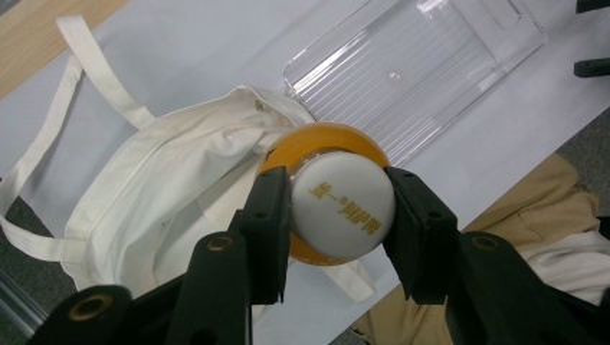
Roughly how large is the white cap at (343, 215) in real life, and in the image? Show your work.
Real size ≈ 3.1 cm
Endpoints: (343, 153), (343, 258)
Apparent size = 258 − 153 = 105 px
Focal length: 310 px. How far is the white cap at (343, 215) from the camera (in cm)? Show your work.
Distance = focal length × real size ÷ apparent size = 310 × 3.1 ÷ 105 = 9.2 cm
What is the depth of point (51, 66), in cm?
38.9
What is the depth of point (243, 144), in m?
0.323
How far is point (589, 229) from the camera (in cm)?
49.9
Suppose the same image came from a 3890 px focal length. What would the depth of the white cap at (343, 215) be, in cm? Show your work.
Distance = focal length × real size ÷ apparent size = 3890 × 3.1 ÷ 105 = 114.8 cm
